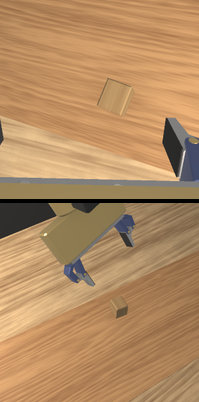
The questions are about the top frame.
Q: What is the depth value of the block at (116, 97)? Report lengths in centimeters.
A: 22.4 cm.
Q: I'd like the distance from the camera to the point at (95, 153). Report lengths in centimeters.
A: 25.4 cm.
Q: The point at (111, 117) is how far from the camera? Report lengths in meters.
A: 0.253 m.
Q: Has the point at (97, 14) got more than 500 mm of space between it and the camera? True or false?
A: False.
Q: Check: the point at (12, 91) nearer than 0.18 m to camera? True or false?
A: False.
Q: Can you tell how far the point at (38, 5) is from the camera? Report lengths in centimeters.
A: 28.8 cm.
